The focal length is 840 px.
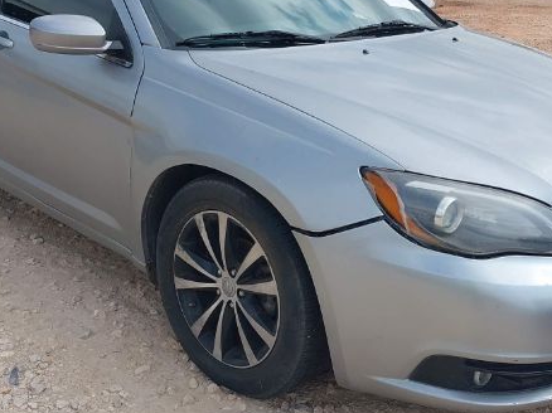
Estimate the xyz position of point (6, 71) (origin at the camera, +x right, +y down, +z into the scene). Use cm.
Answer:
(-115, -58, 357)

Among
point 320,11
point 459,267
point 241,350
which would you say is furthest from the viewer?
point 320,11

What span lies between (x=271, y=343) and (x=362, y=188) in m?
0.62

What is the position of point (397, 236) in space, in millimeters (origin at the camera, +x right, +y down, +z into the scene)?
(332, 80, 2283)

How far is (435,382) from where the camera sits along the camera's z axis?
2374 mm

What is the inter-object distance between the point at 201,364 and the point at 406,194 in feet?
3.50

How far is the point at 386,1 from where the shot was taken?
12.4ft

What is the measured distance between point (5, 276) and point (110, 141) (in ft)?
3.47

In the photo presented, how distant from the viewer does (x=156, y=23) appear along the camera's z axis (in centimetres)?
303

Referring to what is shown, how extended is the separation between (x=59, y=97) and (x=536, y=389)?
6.76 feet

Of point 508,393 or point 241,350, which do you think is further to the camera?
point 241,350

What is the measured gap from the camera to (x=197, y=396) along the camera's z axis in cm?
290

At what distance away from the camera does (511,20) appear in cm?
1349

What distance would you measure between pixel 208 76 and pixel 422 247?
984mm

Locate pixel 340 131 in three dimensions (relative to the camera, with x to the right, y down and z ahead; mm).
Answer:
(191, -221, 2445)

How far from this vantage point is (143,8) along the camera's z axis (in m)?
3.07

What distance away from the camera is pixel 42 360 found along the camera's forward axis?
3.11 m

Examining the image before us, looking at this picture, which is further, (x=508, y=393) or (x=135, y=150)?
(x=135, y=150)

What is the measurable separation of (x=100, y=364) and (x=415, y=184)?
4.75ft

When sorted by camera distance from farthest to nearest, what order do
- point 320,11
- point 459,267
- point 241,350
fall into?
1. point 320,11
2. point 241,350
3. point 459,267

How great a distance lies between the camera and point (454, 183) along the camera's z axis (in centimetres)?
230

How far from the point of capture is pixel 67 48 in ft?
9.64

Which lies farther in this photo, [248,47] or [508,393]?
[248,47]
